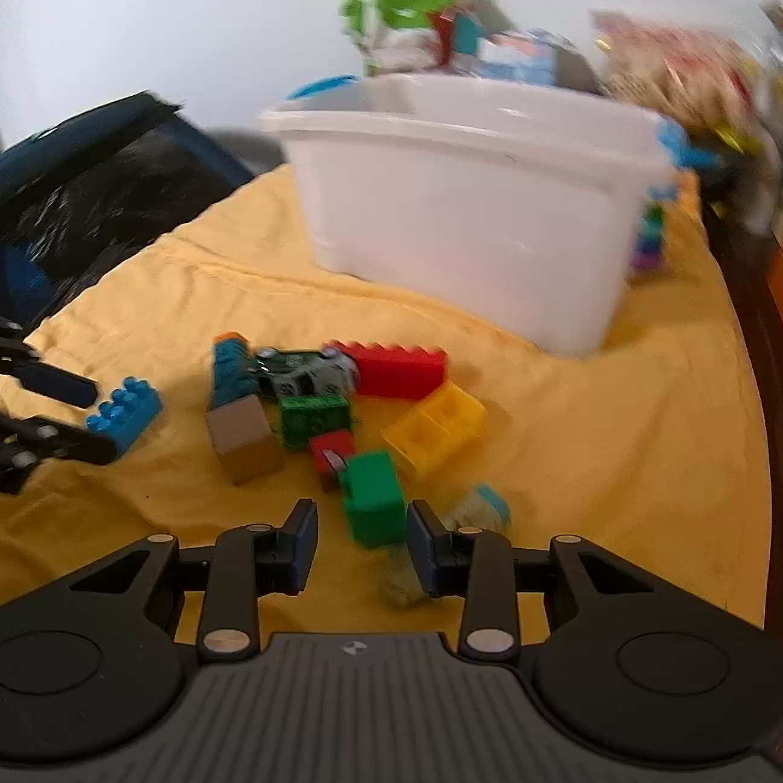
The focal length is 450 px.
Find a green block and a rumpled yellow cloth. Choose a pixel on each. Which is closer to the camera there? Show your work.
Green block: pixel (371, 497), depth ≈ 17.5 cm
Rumpled yellow cloth: pixel (578, 422), depth ≈ 22.1 cm
Compare the depths: 17.5 < 22.1
Closer: green block
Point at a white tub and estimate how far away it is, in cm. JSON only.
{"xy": [462, 229], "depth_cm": 24.2}
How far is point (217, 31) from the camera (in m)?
0.714
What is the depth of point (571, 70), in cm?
51.4
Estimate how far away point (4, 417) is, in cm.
14.8
